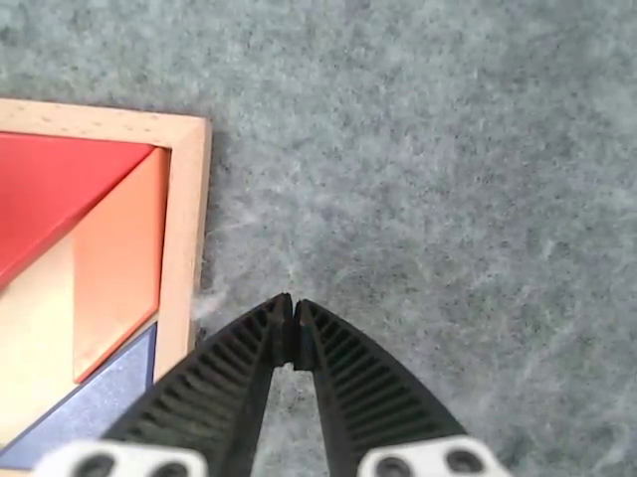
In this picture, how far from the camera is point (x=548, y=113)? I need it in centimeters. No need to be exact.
15 centimeters from the camera.
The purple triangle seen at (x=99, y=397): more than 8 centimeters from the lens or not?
Yes
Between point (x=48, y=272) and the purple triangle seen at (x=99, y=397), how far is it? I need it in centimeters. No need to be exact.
Approximately 4 centimeters.
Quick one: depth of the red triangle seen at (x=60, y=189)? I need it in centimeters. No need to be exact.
I'd say 13 centimeters.
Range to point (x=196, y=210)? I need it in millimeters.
Roughly 136 millimeters from the viewpoint.
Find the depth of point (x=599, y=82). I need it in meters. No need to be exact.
0.15 meters or so.
